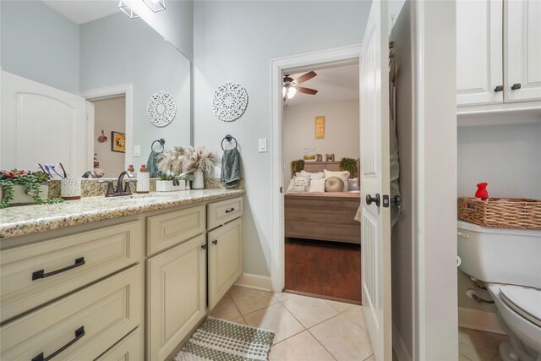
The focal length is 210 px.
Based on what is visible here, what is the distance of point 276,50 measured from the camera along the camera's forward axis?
1770mm

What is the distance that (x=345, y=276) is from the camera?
202 cm

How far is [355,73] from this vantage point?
3498 millimetres

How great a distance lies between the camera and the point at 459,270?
1.36 m

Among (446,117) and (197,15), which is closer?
(446,117)

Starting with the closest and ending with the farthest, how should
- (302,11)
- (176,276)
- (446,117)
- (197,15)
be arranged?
(446,117)
(176,276)
(302,11)
(197,15)

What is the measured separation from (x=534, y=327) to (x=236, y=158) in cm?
187

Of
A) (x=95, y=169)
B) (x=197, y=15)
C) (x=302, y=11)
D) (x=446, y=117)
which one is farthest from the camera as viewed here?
(x=197, y=15)

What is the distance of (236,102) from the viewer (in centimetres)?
186

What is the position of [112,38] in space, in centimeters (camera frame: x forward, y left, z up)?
(131, 101, 91)

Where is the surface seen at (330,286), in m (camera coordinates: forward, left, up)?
(1.85, -0.55, -0.95)

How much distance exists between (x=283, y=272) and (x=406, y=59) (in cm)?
171

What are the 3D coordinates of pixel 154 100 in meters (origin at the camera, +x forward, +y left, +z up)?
(1.65, 0.94, 0.65)

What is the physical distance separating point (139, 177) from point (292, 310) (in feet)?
4.81

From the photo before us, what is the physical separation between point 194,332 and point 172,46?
7.26ft

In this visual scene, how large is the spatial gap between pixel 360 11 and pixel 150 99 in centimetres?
176

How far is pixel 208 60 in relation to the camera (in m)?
1.97

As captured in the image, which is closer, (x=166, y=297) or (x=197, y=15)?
(x=166, y=297)

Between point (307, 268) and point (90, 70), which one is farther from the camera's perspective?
point (307, 268)

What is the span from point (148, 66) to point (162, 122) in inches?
16.5

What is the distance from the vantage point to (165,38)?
5.64 feet

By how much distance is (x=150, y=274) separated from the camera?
879mm

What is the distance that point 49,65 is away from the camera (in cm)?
100
